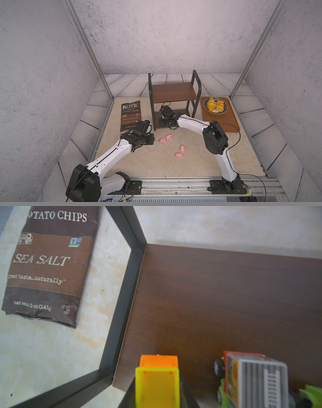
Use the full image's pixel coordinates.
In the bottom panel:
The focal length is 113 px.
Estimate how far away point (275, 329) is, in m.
0.104
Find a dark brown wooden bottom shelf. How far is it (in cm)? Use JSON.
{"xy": [208, 294], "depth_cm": 12.1}
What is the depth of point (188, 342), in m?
0.117
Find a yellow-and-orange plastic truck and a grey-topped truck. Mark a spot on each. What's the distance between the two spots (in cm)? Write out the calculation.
Yellow-and-orange plastic truck: pixel (157, 373), depth ≈ 7.2 cm
Grey-topped truck: pixel (257, 379), depth ≈ 7.1 cm
Difference in the image plane ≈ 6.3 cm
Depth difference = 7.2 - 7.1 = 0.1 cm
Distance = √(difference in the image plane² + depth difference²) = √(6.3² + 0.1²) = 6.3 cm
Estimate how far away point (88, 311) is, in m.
0.189
